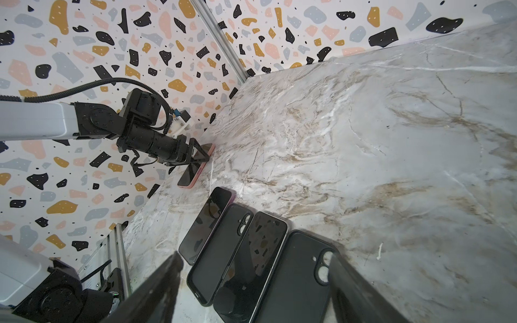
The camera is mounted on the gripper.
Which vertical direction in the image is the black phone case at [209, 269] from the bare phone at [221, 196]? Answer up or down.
down
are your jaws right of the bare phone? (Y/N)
Y
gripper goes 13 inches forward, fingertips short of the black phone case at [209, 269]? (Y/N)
N
